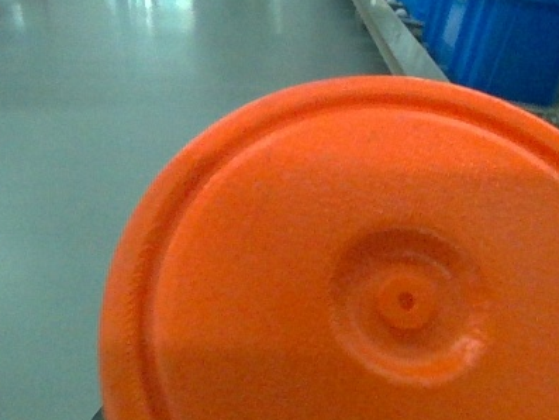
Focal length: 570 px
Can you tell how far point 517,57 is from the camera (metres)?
Approx. 0.795 m
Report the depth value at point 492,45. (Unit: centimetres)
Approx. 79.8 cm
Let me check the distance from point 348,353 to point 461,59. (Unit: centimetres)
Approx. 89.6 cm
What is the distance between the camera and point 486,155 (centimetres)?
Approx. 6.7 cm
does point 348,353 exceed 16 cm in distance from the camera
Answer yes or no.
No
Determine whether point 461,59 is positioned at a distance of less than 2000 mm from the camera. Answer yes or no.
Yes
